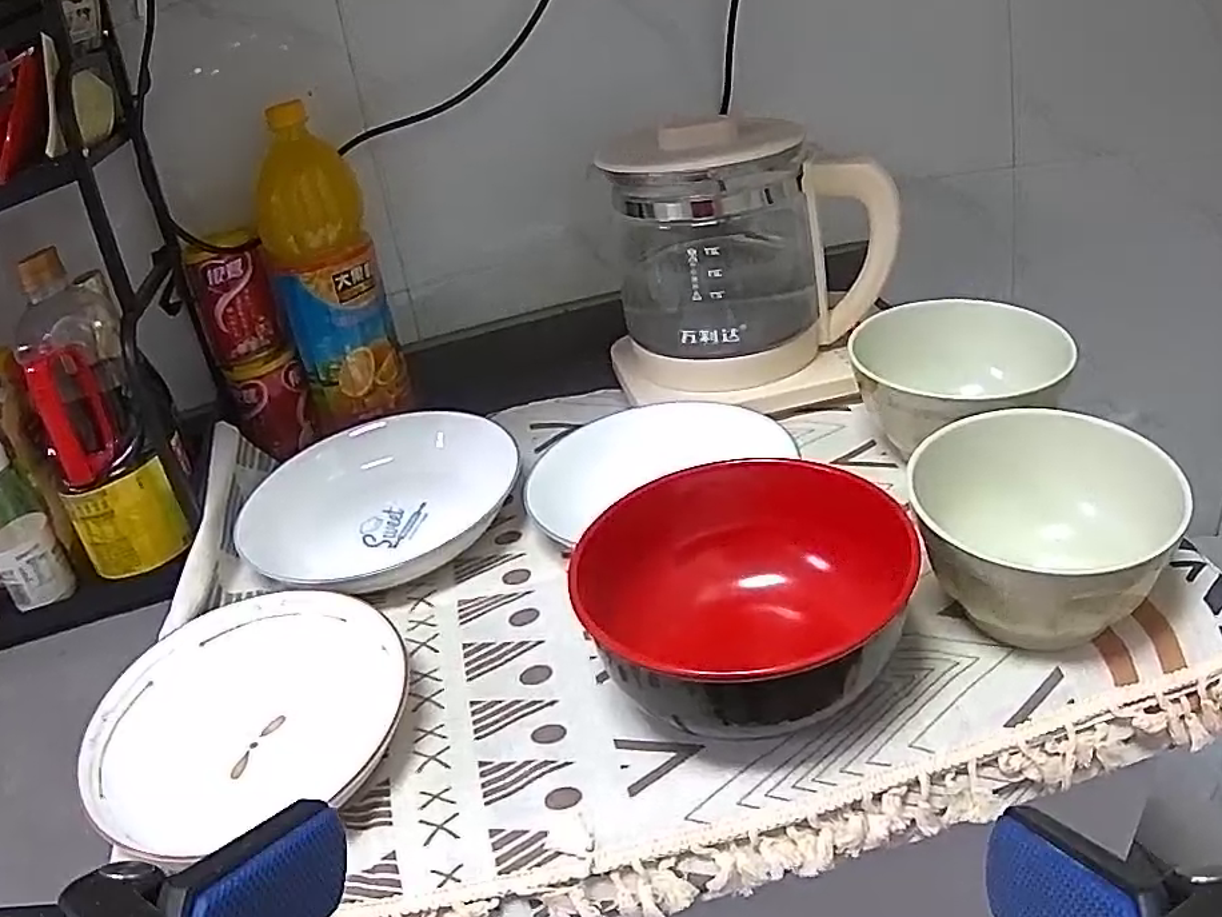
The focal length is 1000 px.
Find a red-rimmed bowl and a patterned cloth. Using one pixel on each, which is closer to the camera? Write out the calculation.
Red-rimmed bowl: at (742, 595), depth ≈ 53.7 cm
Patterned cloth: at (527, 800), depth ≈ 47.3 cm
Depths: 47.3 < 53.7
Closer: patterned cloth
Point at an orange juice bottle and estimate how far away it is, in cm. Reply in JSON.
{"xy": [327, 282], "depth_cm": 69.6}
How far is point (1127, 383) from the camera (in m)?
1.079
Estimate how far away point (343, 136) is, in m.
0.722
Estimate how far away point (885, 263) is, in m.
0.703
